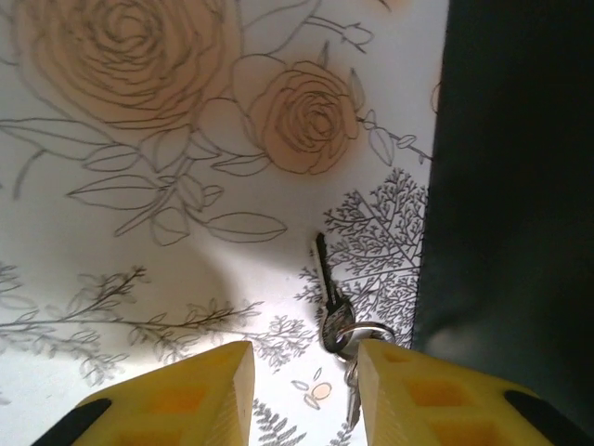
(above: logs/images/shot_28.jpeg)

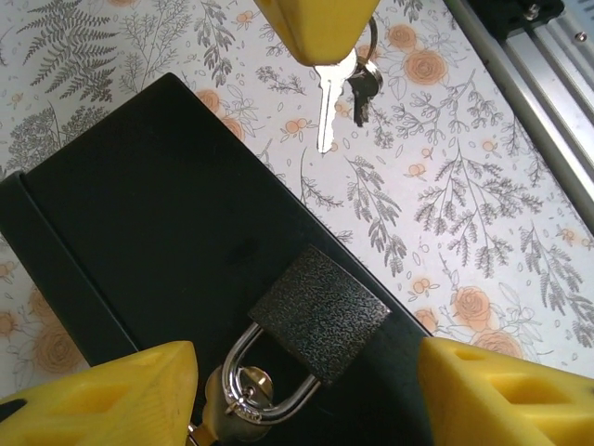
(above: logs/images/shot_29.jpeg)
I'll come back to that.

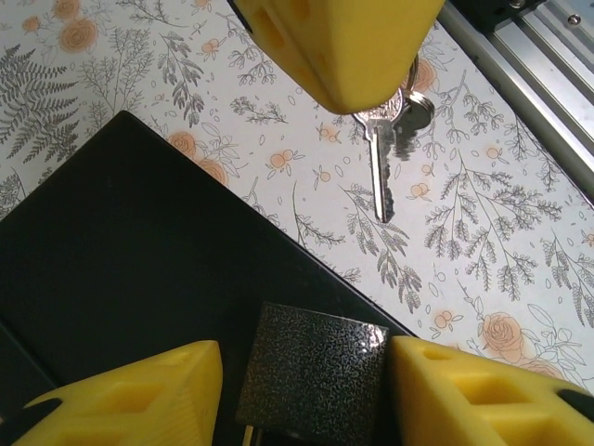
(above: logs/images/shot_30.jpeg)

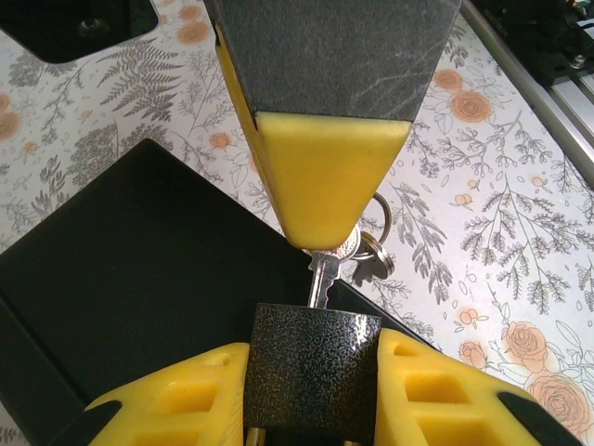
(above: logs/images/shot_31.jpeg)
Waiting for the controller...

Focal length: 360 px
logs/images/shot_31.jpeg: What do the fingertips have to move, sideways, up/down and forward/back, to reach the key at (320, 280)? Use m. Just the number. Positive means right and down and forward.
(+0.004, -0.015, +0.013)
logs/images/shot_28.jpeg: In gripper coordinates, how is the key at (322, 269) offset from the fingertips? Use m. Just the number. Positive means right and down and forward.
(+0.005, -0.014, +0.020)
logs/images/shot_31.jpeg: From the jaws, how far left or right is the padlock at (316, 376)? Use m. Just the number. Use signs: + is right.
+0.002
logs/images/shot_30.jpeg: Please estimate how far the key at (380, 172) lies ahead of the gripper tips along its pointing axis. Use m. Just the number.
0.016
